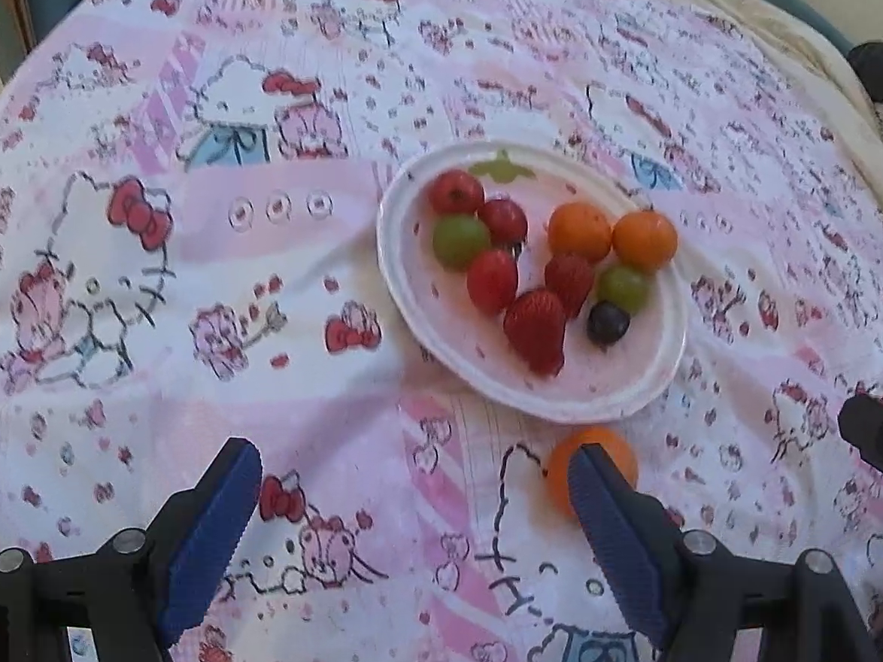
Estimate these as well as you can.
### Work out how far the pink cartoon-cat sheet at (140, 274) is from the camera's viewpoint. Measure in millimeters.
209 millimeters

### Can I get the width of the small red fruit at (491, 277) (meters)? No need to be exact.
0.03 meters

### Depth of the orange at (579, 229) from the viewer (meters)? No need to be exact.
0.26 meters

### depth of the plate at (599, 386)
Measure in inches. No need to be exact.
9 inches

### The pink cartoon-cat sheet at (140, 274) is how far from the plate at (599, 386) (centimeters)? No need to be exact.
25 centimeters

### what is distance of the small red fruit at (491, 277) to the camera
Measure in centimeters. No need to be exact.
23 centimeters

